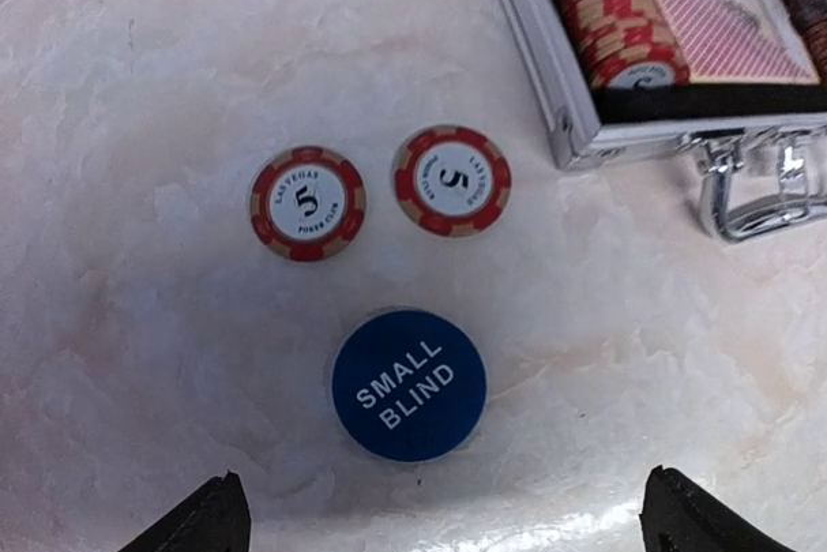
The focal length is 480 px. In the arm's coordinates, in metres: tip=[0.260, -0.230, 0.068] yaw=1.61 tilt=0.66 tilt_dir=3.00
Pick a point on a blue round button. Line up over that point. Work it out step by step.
Blue round button: at (410, 383)
Going straight down, the gripper lands at: (419, 458)
Offset right in the picture ≈ -0.003 m
Offset up in the picture ≈ 0.025 m
Picture right, in the arm's axes = (cos(yaw), sin(yaw)) = (cos(1.61), sin(1.61)) = (-0.039, 0.999)
Picture up, in the arm's axes = (-sin(yaw), cos(yaw)) = (-0.999, -0.039)
Move = offset right * picture right + offset up * picture up = -0.003 * (-0.039, 0.999) + 0.025 * (-0.999, -0.039) = (-0.025, -0.004) m
Target = tip + move = (0.260, -0.230) + (-0.025, -0.004) = (0.235, -0.234) m
Distance to move = sqrt((-0.025)^2 + (-0.004)^2) = 0.025 m
Already lined up (within 0.02 m)? 0.025 >= 0.02, so no
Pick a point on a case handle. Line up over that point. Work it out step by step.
Case handle: at (788, 209)
Going straight down, the gripper lands at: (419, 458)
Offset right in the picture ≈ 0.153 m
Offset up in the picture ≈ 0.085 m
Picture right, in the arm's axes = (cos(yaw), sin(yaw)) = (cos(1.61), sin(1.61)) = (-0.039, 0.999)
Picture up, in the arm's axes = (-sin(yaw), cos(yaw)) = (-0.999, -0.039)
Move = offset right * picture right + offset up * picture up = 0.153 * (-0.039, 0.999) + 0.085 * (-0.999, -0.039) = (-0.091, 0.150) m
Target = tip + move = (0.260, -0.230) + (-0.091, 0.150) = (0.169, -0.080) m
Distance to move = sqrt((-0.091)^2 + 0.150^2) = 0.175 m
Already lined up (within 0.02 m)? 0.175 >= 0.02, so no
